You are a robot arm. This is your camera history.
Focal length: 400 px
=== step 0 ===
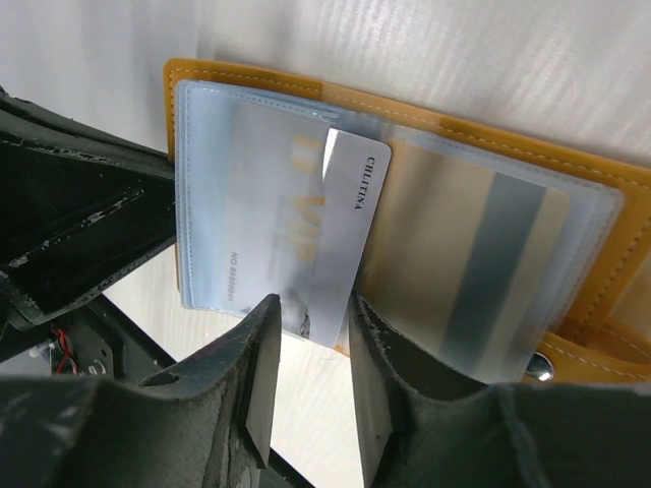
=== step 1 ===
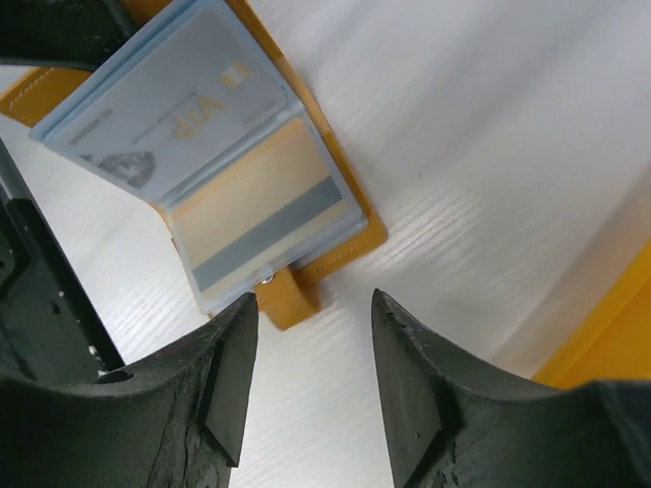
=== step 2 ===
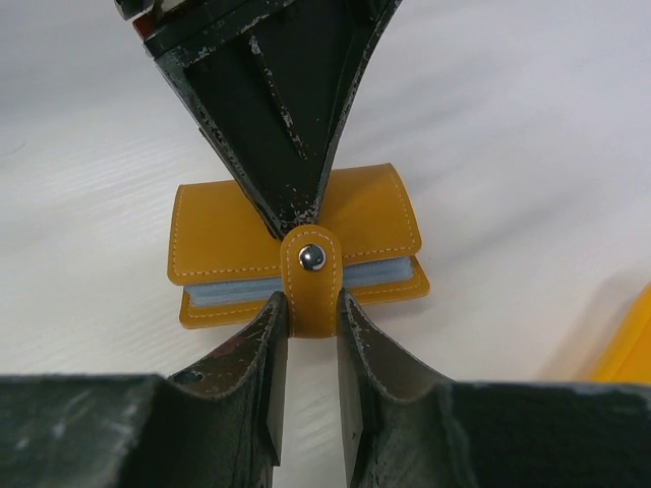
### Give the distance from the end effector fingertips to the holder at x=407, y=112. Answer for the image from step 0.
73 mm

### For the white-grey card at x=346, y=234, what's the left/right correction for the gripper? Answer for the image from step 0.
right by 11 mm

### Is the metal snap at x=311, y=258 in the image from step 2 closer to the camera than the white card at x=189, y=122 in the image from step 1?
yes

